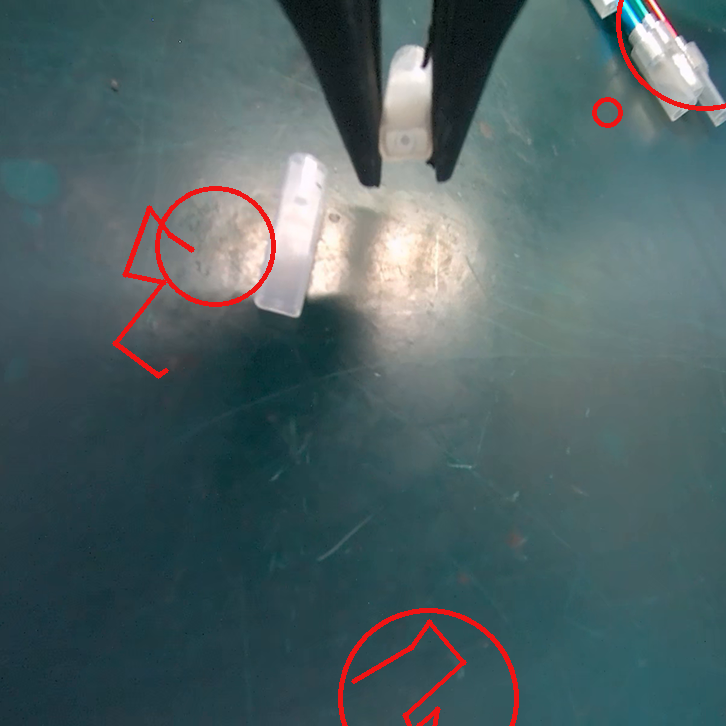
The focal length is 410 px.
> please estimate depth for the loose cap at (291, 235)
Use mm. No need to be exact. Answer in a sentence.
The loose cap at (291, 235) lies at roughly 109 millimetres from the camera.
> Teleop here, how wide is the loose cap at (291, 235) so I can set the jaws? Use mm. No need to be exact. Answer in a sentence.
To grasp the loose cap at (291, 235), the gripper must open about 13 millimetres.
